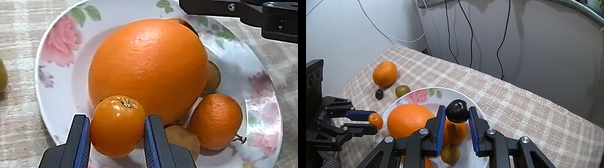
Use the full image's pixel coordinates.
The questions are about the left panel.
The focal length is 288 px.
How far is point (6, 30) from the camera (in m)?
0.221
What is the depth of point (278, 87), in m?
0.255
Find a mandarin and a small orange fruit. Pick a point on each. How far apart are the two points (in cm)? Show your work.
Mandarin: pixel (215, 122), depth ≈ 16.4 cm
Small orange fruit: pixel (117, 126), depth ≈ 11.2 cm
Gap in the image plane ≈ 6.1 cm
Depth gap = 16.4 - 11.2 = 5.2 cm
Total distance = √(gap in the image plane² + depth gap²) = √(6.1² + 5.2²) = 8.0 cm
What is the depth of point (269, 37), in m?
0.137
